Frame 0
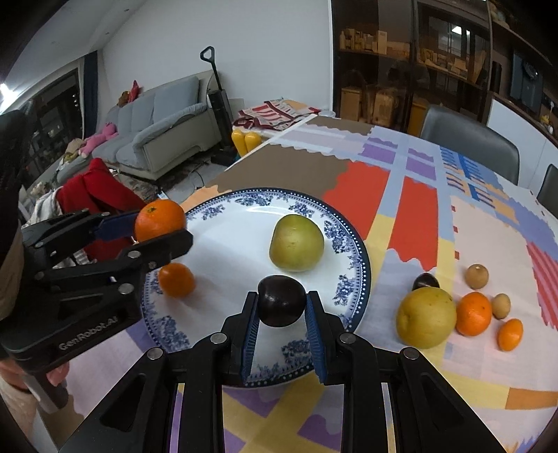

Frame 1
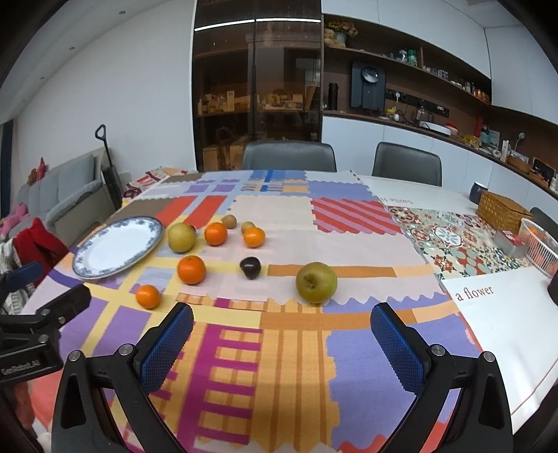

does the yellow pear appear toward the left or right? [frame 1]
left
